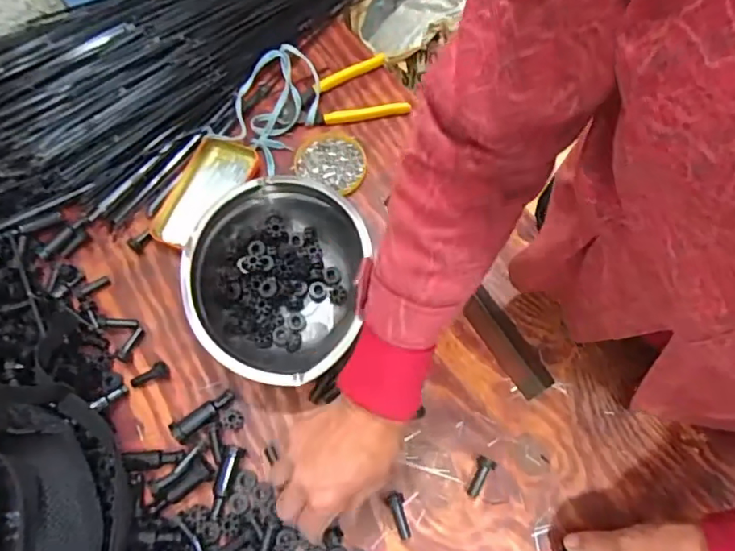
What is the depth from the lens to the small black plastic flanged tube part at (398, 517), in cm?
50.0
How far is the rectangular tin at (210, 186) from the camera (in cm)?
64.0
